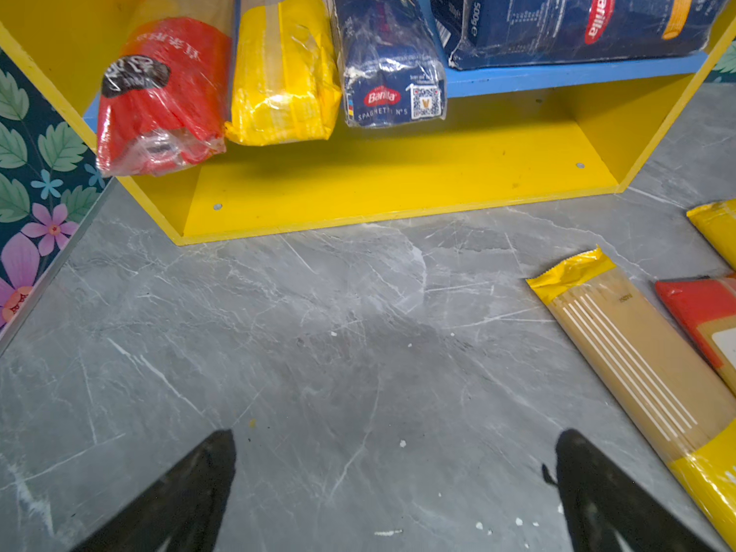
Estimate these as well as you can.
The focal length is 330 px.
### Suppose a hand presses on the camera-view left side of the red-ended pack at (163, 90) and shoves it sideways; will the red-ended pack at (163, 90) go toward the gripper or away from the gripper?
toward the gripper

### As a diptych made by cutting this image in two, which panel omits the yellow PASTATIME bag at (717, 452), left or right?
left

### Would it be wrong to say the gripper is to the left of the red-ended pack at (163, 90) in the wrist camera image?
yes

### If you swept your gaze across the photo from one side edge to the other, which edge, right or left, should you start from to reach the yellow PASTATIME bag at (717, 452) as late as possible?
left

